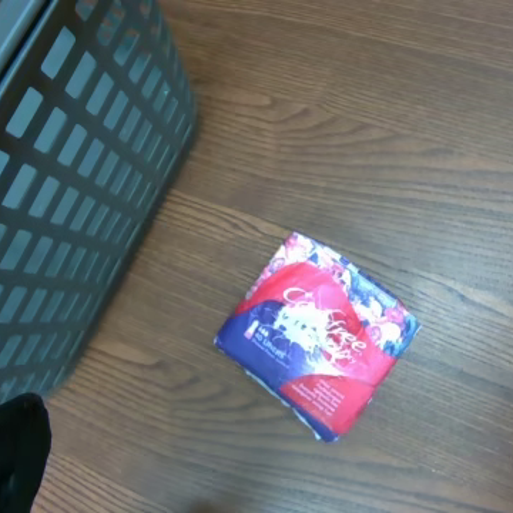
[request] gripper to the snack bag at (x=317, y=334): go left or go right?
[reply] Right
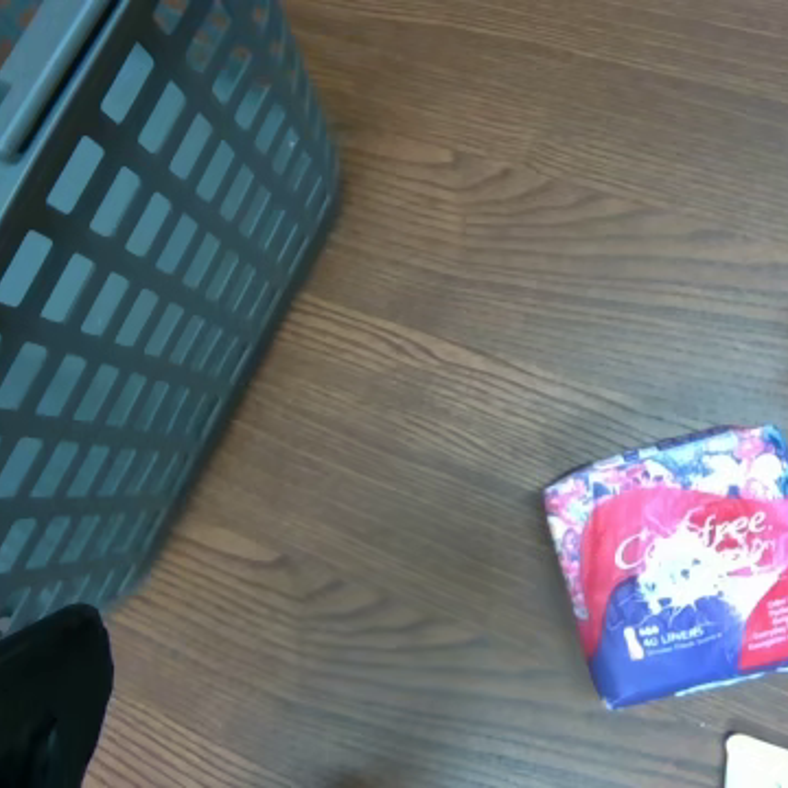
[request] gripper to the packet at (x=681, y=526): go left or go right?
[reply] Right
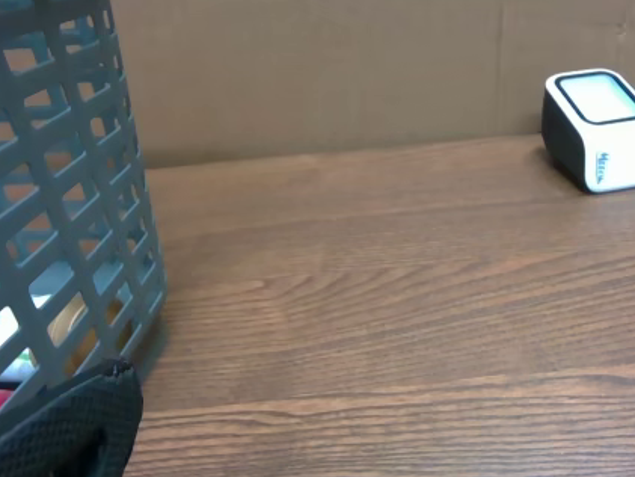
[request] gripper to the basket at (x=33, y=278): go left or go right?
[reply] Left
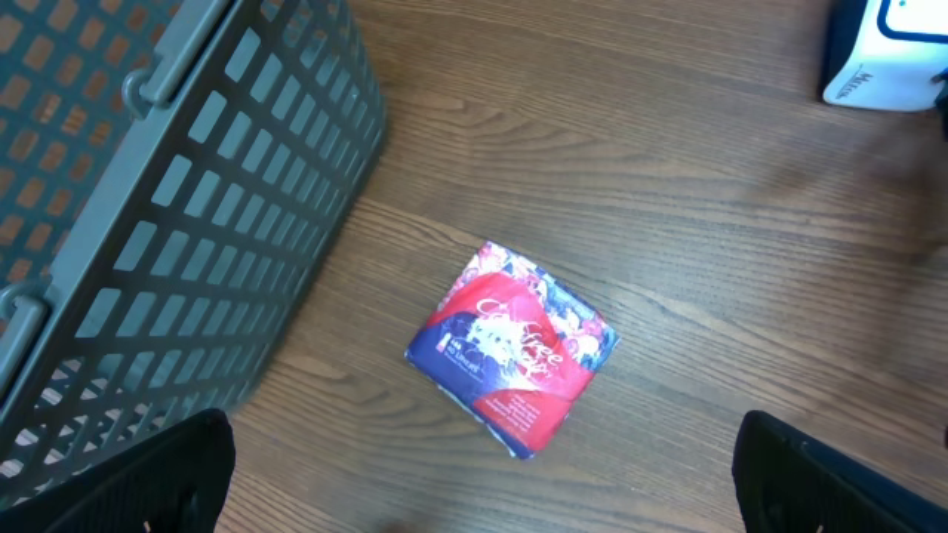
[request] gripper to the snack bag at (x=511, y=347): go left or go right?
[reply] Right
